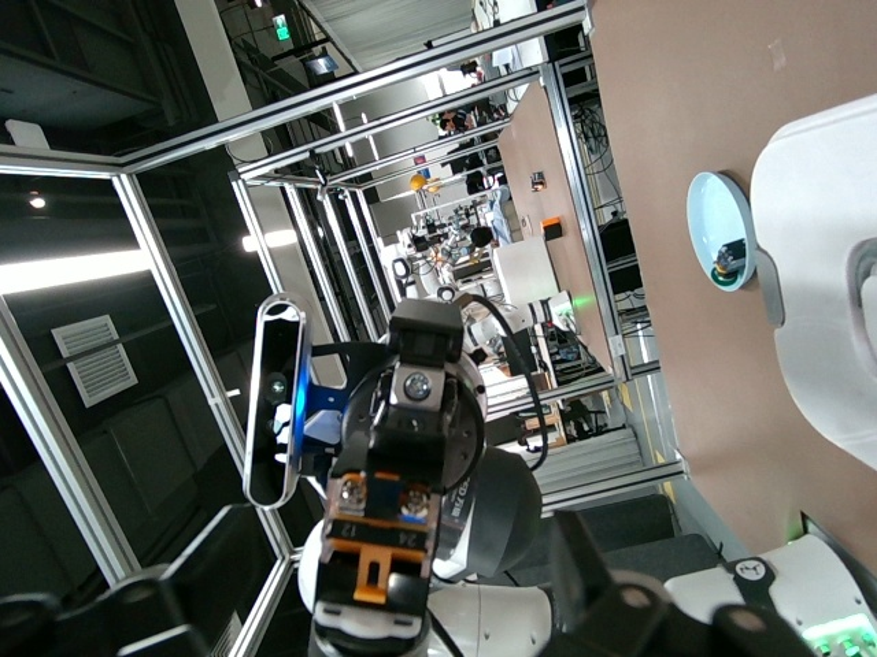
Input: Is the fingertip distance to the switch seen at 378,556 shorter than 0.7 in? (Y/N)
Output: N
